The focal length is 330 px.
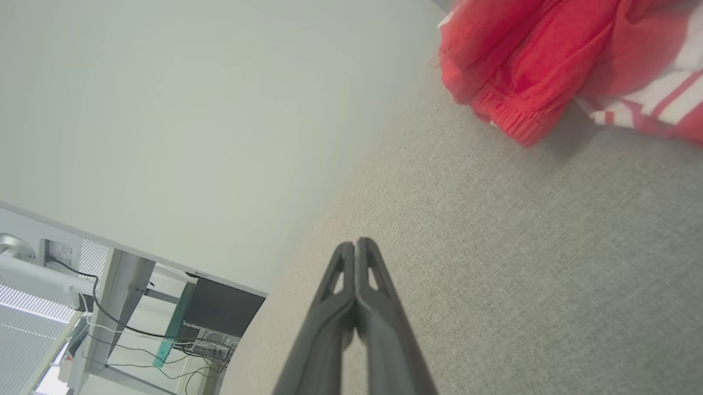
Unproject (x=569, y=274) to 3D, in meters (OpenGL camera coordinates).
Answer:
(0.109, -0.038, -0.158)

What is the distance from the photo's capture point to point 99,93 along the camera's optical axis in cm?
73.0

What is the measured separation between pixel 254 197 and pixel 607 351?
34.30 inches

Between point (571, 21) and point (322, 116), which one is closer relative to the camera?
point (571, 21)

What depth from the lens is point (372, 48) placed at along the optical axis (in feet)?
2.425

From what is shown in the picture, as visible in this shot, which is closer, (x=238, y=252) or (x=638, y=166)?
(x=638, y=166)

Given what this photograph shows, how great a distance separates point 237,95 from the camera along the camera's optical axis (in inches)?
30.27

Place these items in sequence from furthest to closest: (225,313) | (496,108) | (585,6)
(225,313), (496,108), (585,6)

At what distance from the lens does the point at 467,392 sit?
17.7 cm

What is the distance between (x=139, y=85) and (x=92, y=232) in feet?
1.571

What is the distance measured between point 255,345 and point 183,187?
52.5 centimetres

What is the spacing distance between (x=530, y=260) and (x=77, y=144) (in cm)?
98.4

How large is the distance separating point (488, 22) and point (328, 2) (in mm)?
615

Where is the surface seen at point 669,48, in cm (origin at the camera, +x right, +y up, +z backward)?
(14.0, 6.6, -14.1)

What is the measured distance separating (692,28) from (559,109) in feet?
0.200

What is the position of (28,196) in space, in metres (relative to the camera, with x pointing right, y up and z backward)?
(-0.849, 0.004, -0.837)

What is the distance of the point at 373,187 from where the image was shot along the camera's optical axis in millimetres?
386

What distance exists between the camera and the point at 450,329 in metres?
0.202

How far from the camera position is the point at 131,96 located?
2.444 feet

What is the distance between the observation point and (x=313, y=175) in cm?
89.1

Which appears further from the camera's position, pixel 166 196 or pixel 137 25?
pixel 166 196

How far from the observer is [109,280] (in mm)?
1049

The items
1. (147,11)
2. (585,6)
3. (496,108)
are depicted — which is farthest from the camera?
(147,11)
